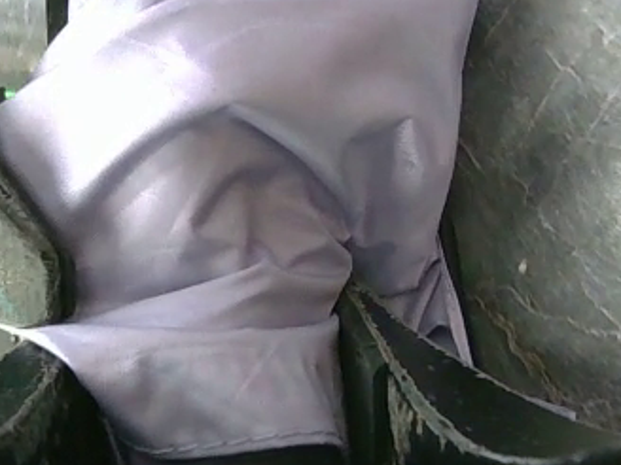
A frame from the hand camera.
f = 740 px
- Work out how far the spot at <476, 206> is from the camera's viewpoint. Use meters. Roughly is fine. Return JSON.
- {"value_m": 0.14}
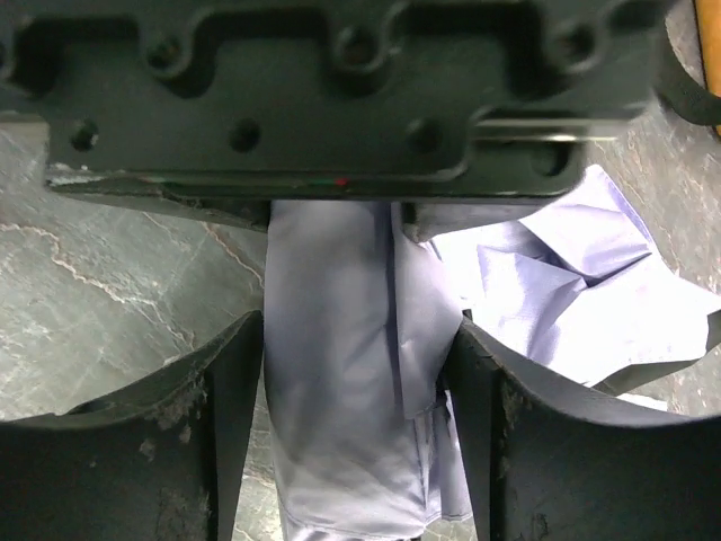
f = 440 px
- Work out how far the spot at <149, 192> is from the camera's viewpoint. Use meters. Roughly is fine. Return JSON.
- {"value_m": 0.07}
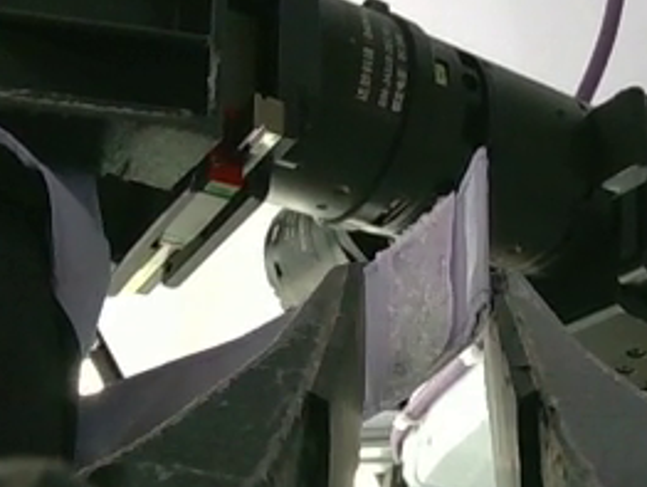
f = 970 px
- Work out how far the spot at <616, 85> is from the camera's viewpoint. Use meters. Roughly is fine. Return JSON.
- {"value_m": 0.68}
